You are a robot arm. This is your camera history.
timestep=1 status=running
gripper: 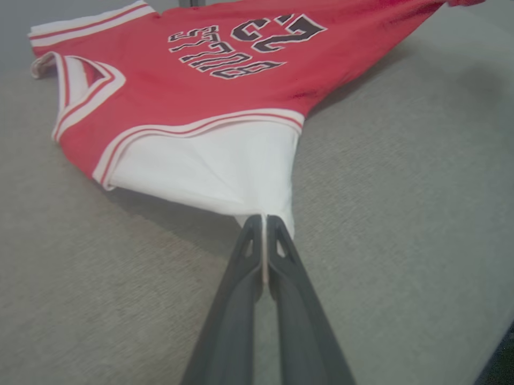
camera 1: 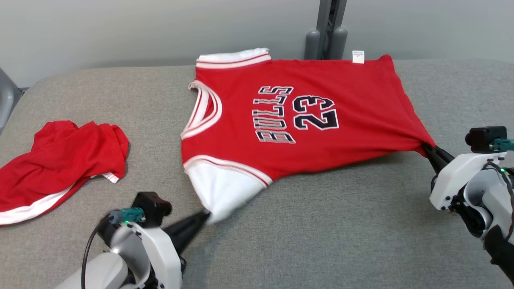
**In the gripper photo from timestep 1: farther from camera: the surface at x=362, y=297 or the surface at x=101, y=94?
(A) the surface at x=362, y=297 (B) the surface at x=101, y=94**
B

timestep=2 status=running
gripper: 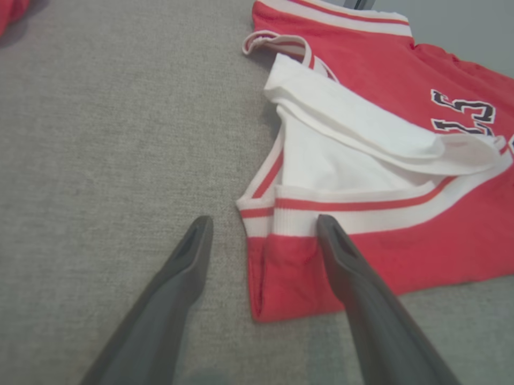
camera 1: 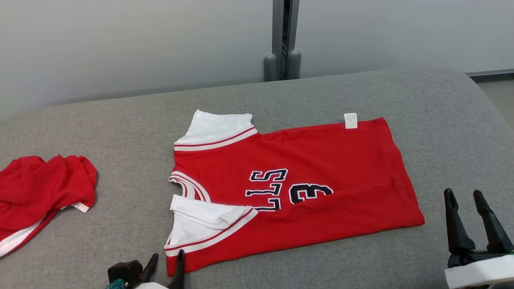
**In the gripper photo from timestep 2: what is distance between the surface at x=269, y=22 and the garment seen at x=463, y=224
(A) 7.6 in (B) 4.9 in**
A

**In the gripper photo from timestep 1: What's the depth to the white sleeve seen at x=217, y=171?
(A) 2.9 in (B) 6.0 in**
B

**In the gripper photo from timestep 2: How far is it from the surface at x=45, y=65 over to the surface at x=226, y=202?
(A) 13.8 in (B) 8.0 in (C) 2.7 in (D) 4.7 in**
D

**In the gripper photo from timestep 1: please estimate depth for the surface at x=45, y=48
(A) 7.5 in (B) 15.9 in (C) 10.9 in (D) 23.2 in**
C

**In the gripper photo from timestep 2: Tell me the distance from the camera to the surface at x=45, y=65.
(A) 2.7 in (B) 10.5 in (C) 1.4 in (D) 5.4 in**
D

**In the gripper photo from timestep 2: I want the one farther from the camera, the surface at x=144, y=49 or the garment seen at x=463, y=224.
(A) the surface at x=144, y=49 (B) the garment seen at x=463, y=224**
A

